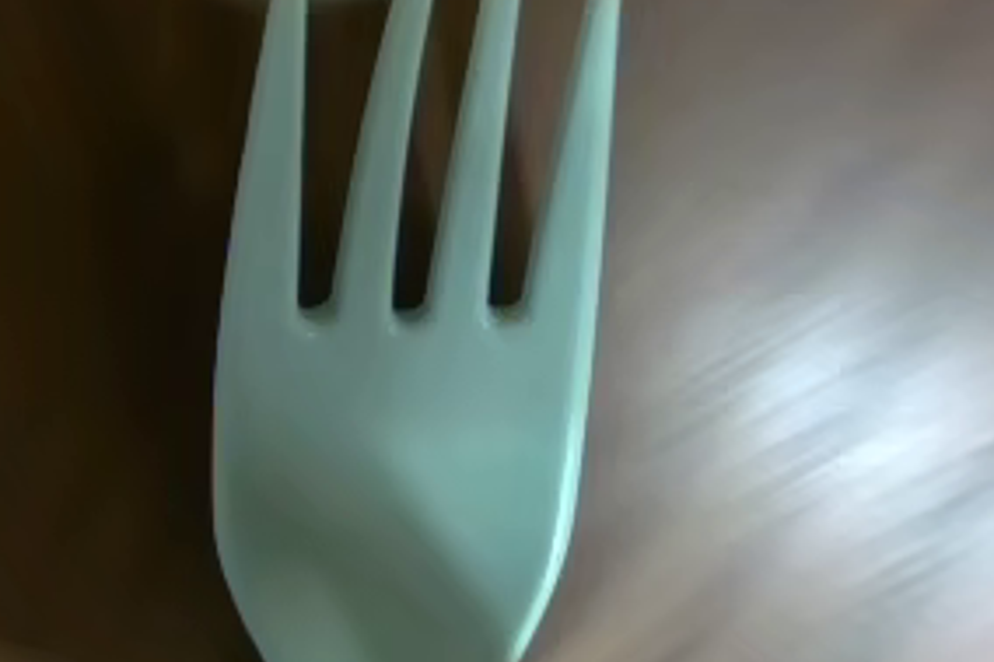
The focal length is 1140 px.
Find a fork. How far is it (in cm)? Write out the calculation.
Position in the image: (397, 415)
Endpoints: (214, 464), (577, 497)
Size in the image = sqrt((577 - 214)^2 + (497 - 464)^2) = 364 px
Physical size: about 2.6 cm
Depth = focal length * physical size / size in the image = 1140 * 2.6 / 364 = 8.1 cm
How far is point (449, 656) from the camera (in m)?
0.086
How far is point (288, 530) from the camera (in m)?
0.083
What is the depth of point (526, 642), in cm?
8.7
